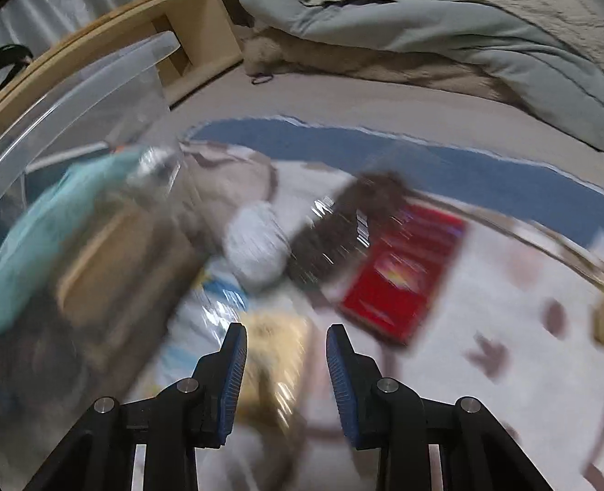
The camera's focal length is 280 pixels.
Is the camera more than 0.12 meters away from pixel (522, 189)? True or false?
True

From the camera's point of view, is pixel (321, 206) more than 0.1 meters away? True or false?
True

Which has more distance from the camera: pixel (81, 244) or pixel (482, 139)?
Pixel (482, 139)

